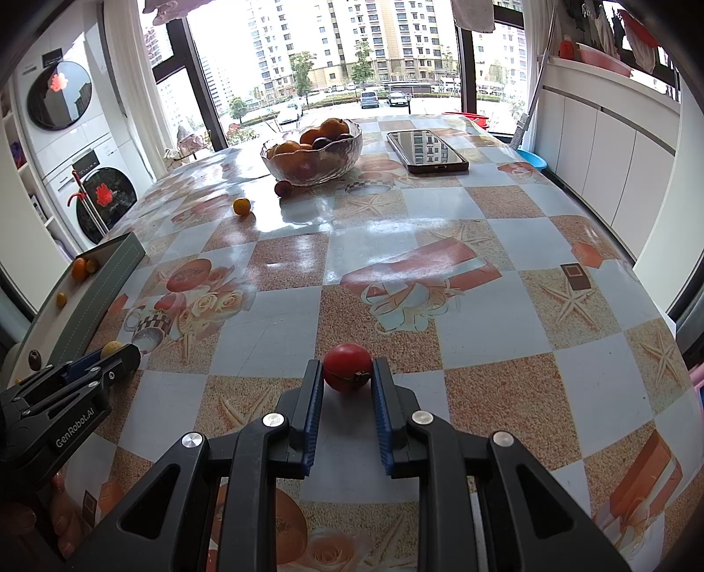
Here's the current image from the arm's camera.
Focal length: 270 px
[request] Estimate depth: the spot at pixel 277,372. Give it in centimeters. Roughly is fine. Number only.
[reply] 14
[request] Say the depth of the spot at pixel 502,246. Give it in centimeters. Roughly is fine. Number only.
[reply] 17
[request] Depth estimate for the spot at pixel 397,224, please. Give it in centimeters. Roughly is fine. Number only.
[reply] 21
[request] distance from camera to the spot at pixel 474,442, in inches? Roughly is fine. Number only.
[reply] 3
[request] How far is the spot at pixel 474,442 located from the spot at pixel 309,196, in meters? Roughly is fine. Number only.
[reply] 0.26
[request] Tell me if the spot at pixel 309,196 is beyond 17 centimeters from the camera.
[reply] Yes.
